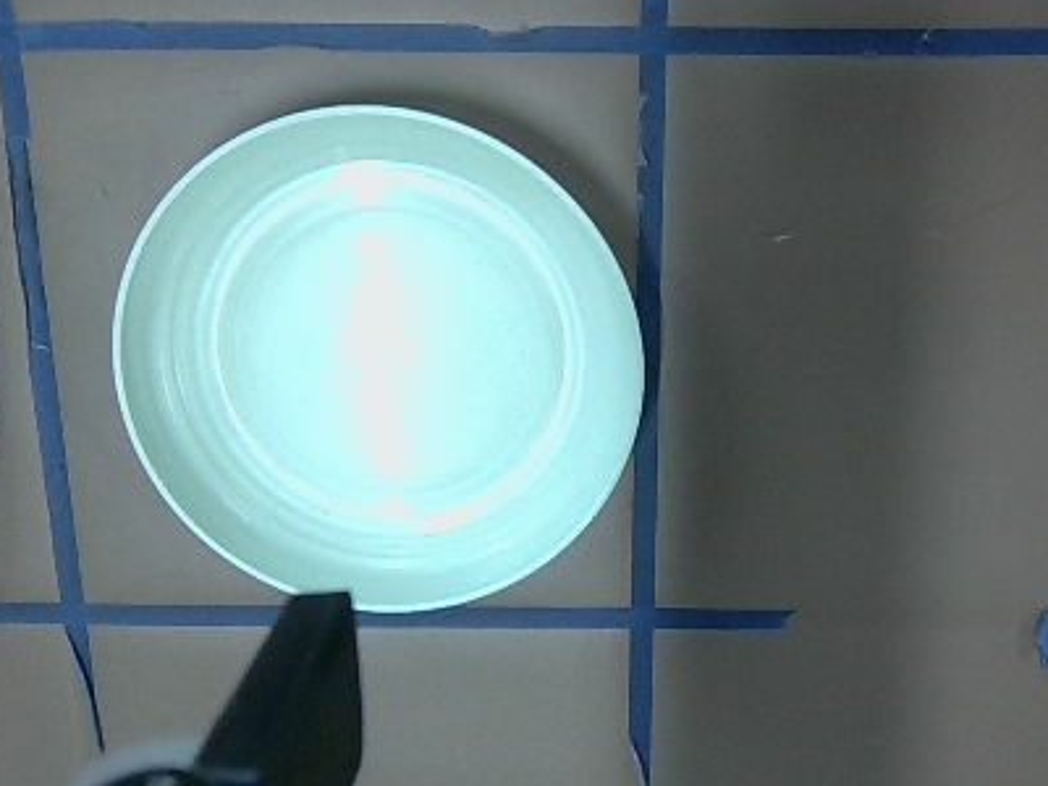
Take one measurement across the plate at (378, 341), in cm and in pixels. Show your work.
Real size ≈ 19.8 cm
Edges: (118, 296), (638, 417)
Size in pixels = √((638 − 118)² + (417 − 296)²) = 534 px
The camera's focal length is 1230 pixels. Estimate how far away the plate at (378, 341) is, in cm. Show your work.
Distance = focal length × real size / size in pixels = 1230 × 19.8 / 534 = 45.6 cm
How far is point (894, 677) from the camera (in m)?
0.522
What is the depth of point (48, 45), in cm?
44.8
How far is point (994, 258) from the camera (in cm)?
47.0
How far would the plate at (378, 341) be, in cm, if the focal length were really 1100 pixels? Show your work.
Distance = focal length × real size / size in pixels = 1100 × 19.8 / 534 = 40.8 cm
